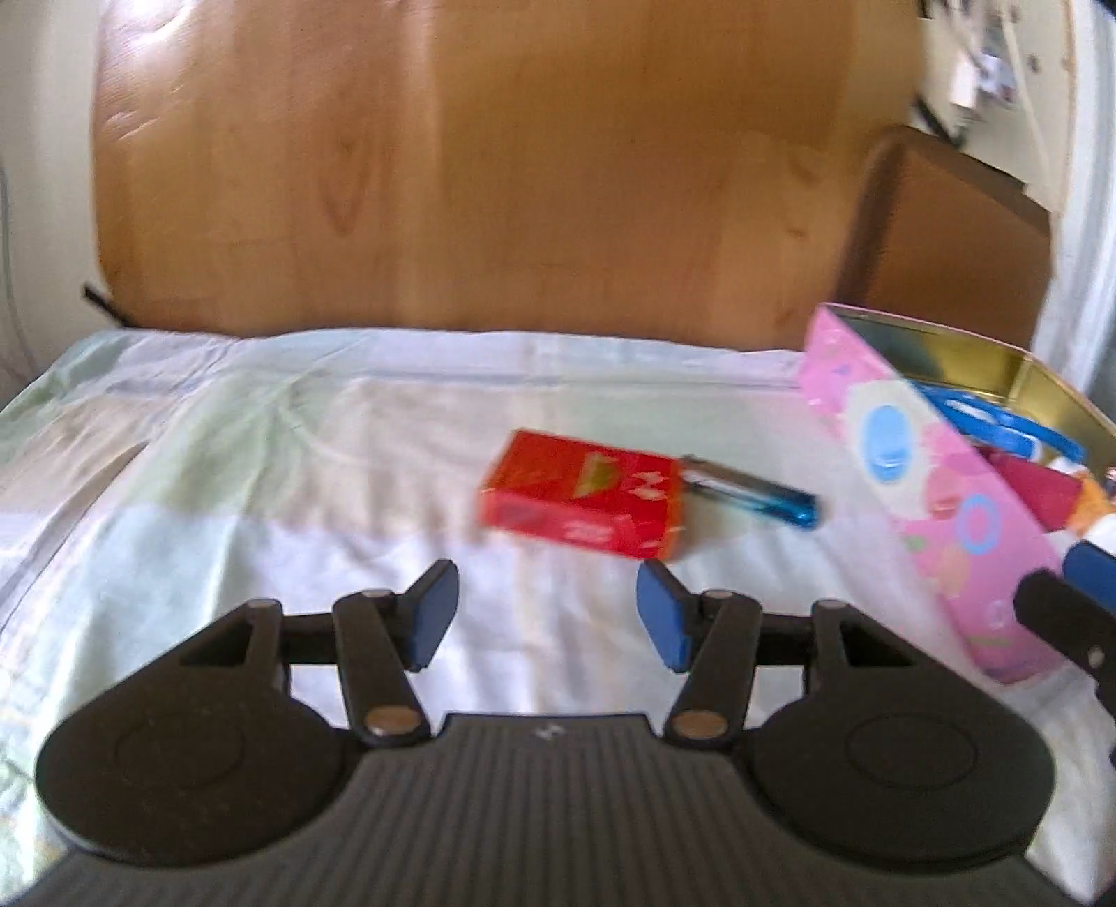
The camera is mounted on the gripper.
- real length of the red box: 8.7 cm
- deeper object, the wood-grain headboard vs the red box: the wood-grain headboard
- straight-line distance the red box at (559, 489) to the wood-grain headboard at (629, 168): 27.2 cm
